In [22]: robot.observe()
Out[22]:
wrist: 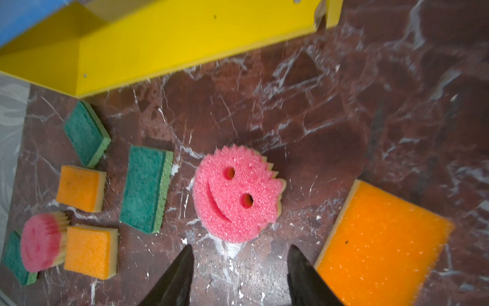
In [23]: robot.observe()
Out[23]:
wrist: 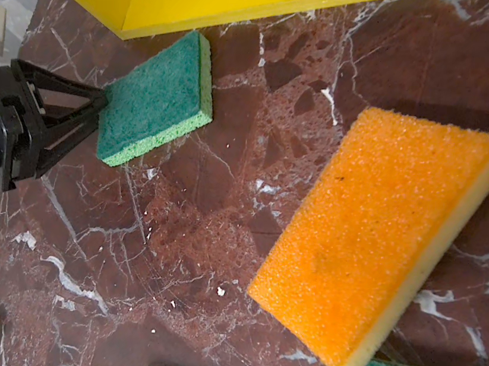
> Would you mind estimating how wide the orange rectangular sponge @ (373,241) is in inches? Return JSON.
{"estimate_in": 2.8}
